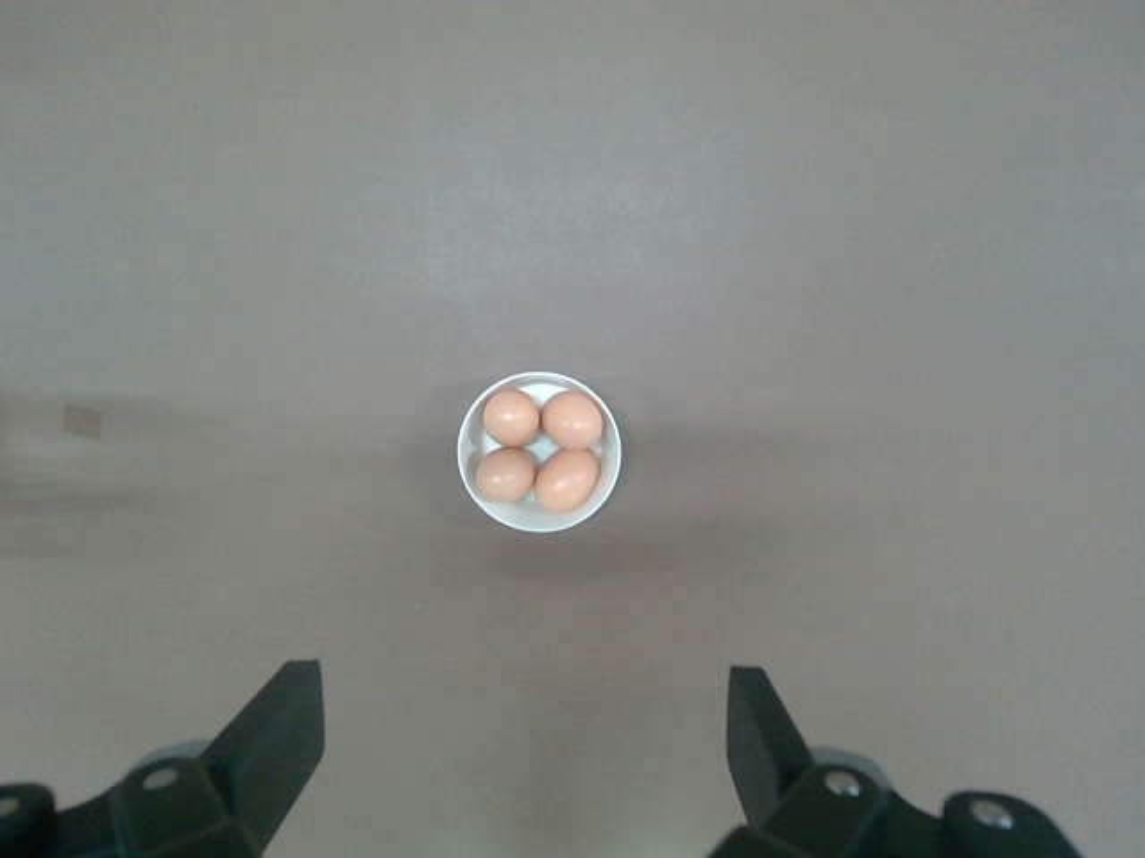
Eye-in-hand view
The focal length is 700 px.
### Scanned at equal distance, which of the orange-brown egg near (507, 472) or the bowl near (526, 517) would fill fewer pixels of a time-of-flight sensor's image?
The orange-brown egg

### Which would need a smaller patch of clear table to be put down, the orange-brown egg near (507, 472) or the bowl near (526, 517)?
The orange-brown egg

